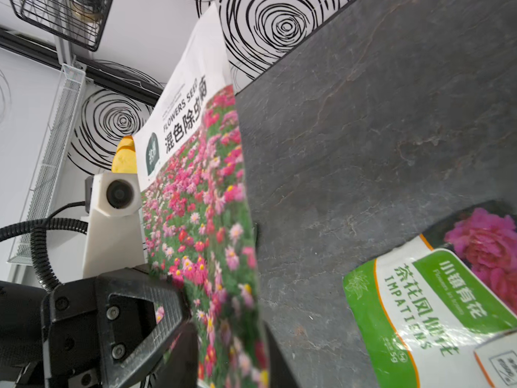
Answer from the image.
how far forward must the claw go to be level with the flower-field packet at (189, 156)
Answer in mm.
59
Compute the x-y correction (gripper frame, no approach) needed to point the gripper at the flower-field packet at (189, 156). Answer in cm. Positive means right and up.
[-2.0, 4.4]
